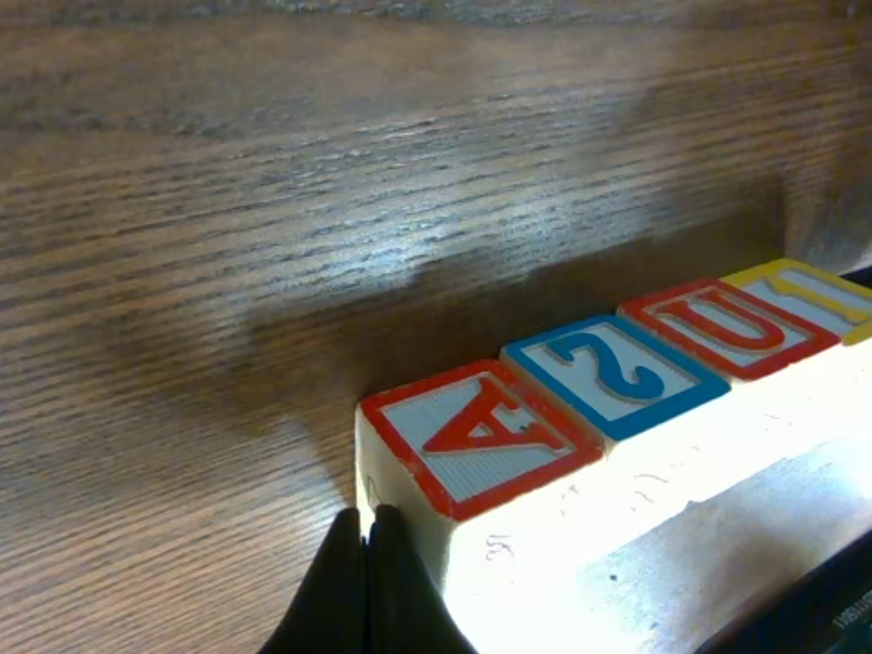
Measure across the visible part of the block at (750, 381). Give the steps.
Physical size ≈ 4.0 cm
Opposite edges: (710, 280), (781, 457)
Size in the image = √((781 − 710)² + (457 − 280)²) = 191 px
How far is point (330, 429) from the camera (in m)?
0.10
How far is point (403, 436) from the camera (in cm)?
9.3
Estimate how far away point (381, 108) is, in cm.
7.9
